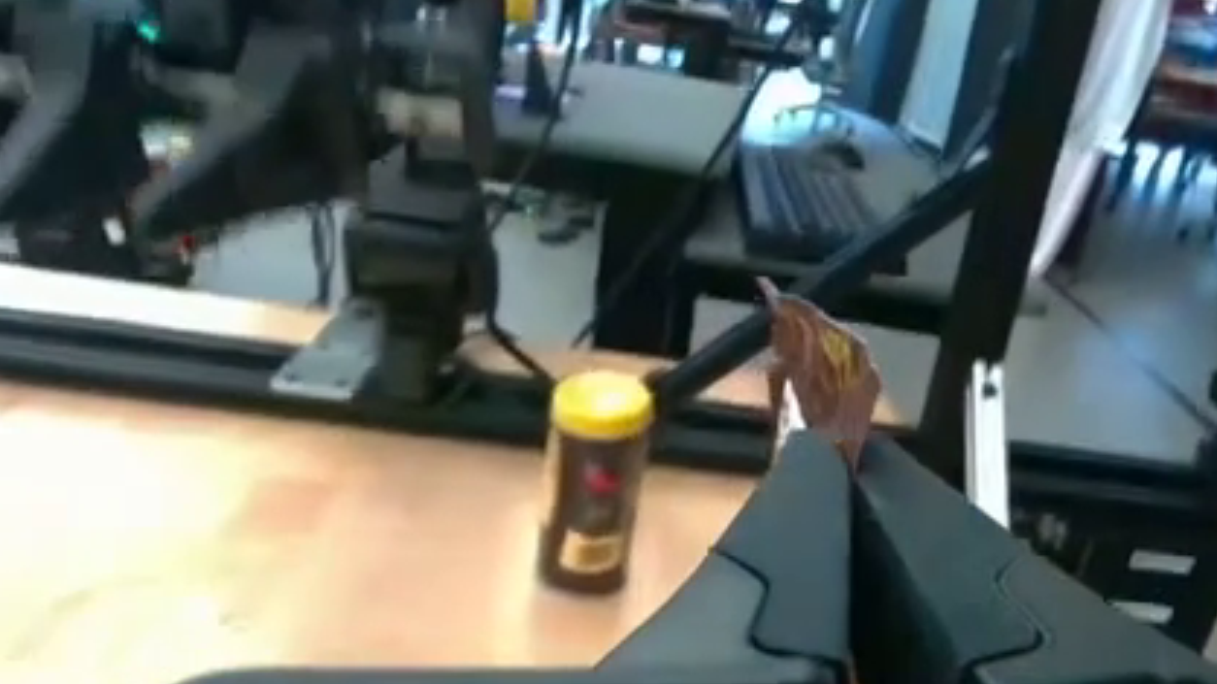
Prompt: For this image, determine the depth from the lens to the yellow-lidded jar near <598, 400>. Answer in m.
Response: approximately 0.463 m

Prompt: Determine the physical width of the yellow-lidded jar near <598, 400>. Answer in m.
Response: approximately 0.046 m

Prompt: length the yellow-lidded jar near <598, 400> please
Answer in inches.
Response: approximately 4.5 in

